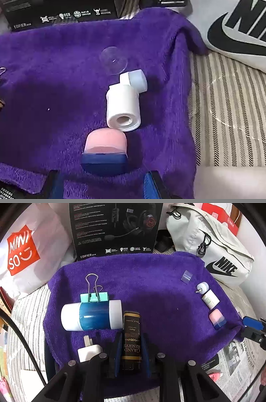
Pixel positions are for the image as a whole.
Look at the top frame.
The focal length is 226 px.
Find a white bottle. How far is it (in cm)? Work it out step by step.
Location: (123, 108)
Edges: (106, 107), (139, 107)
Apparent span = 139 - 106 = 33 px
True span ≈ 2.7 cm
Distance from the camera = focal length * true span / apparent span = 226 * 2.7 / 33 = 18.5 cm
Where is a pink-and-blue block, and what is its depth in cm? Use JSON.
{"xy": [105, 150], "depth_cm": 17.2}
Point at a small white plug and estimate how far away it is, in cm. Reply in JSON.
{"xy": [134, 81], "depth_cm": 20.5}
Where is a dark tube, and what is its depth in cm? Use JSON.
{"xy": [0, 193], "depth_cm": 18.2}
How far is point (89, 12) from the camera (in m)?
0.334
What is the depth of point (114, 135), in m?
0.179
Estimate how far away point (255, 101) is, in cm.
19.1
